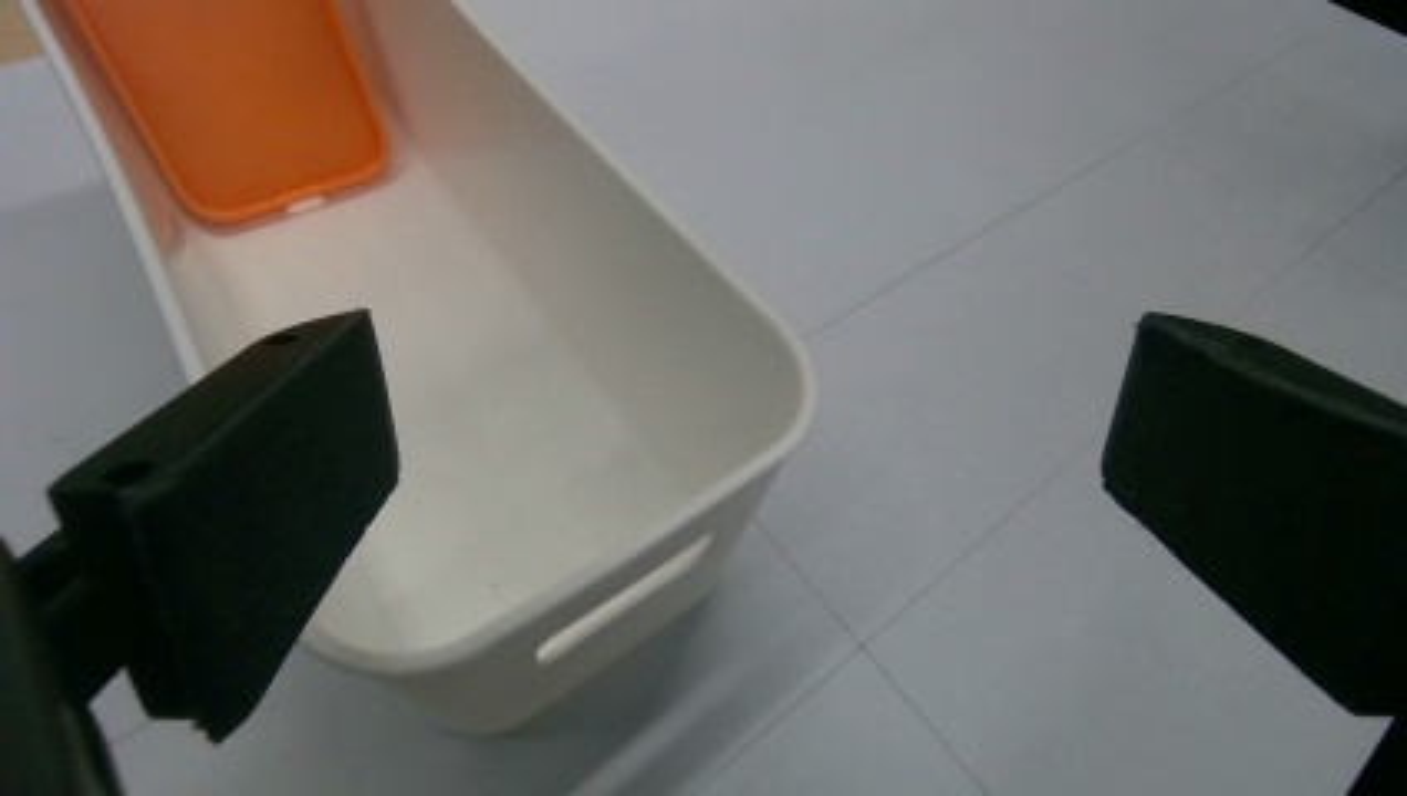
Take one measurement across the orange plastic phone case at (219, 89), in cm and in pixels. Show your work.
Actual size ≈ 7.4 cm
Endpoints: (132, 119), (349, 46)
Size in the image = √((349 - 132)² + (119 - 46)²) = 229 px
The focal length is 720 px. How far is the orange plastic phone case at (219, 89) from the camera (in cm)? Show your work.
Distance from the camera = focal length · actual size / size in the image = 720 · 7.4 / 229 = 23.3 cm
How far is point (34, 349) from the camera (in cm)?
22.6
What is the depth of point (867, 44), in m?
0.38
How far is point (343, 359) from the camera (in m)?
0.08
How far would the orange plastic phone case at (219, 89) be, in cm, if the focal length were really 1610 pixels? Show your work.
Distance from the camera = focal length · actual size / size in the image = 1610 · 7.4 / 229 = 52.0 cm
